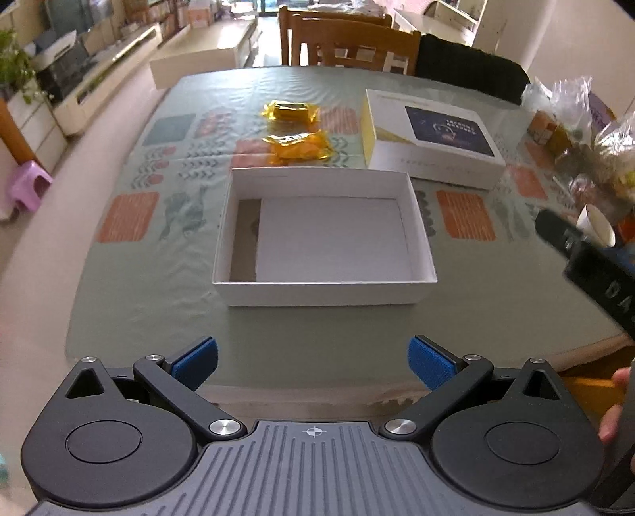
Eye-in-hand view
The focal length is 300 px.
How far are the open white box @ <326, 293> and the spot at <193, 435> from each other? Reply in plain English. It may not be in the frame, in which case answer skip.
The open white box @ <326, 293> and the spot at <193, 435> are 0.280 m apart.
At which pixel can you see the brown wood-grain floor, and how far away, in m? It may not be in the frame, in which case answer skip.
skip
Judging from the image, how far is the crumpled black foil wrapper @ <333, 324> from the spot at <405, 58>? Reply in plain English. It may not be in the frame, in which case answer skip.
skip
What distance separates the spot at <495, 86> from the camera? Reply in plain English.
The estimated depth of the spot at <495, 86> from the camera is 0.718 m.
